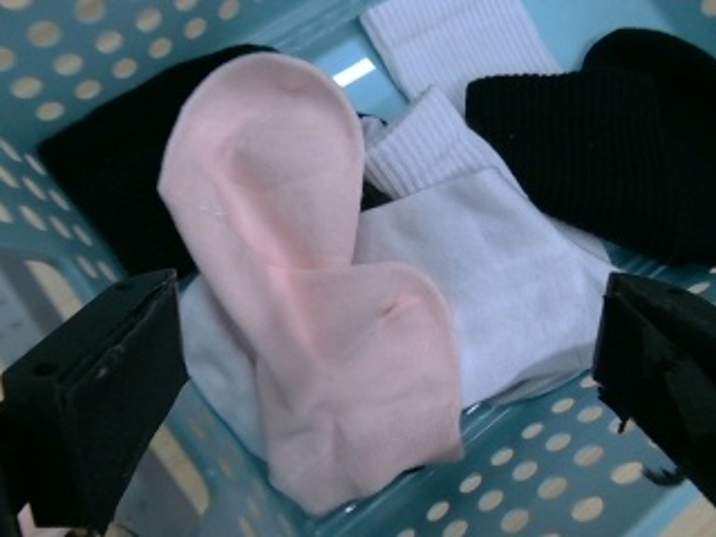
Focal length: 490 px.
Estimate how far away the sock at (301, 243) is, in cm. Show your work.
Physical size ≈ 15.0 cm
Endpoints: (231, 64), (392, 477)
Size in pixels = √((392 - 231)² + (477 - 64)²) = 443 px
Distance = focal length · physical size / size in pixels = 490 · 15.0 / 443 = 16.6 cm
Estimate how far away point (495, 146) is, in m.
0.178
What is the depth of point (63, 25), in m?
0.144
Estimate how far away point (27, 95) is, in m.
0.157
